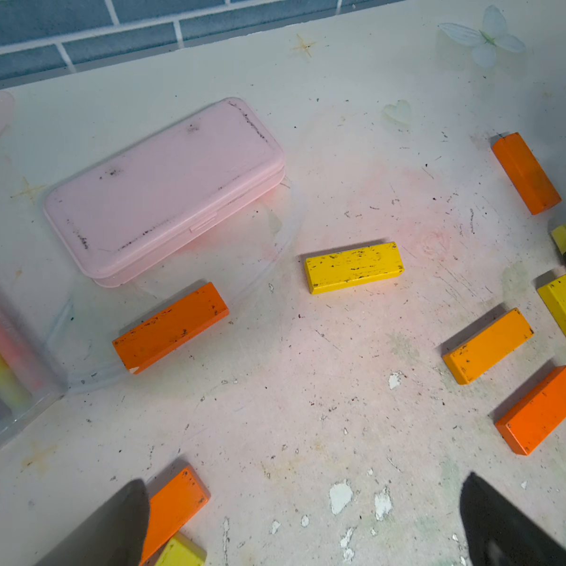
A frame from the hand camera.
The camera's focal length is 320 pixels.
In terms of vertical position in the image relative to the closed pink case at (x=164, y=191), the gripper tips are further down.
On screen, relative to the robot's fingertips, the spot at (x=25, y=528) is lower.
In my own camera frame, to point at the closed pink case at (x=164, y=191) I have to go up.
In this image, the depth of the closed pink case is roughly 27.0 cm.
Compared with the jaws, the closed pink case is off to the left.
